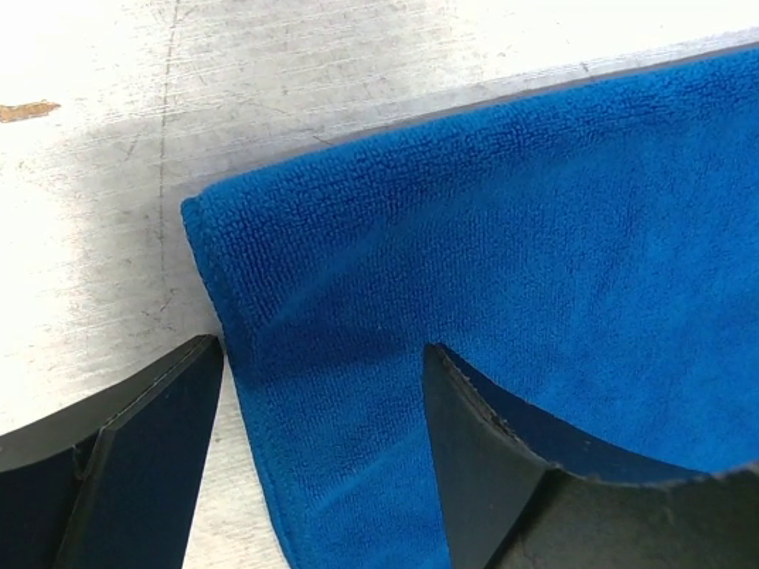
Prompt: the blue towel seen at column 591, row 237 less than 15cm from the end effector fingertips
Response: yes

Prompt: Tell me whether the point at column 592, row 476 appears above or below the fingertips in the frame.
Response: below

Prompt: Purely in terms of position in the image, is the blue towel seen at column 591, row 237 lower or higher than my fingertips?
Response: higher

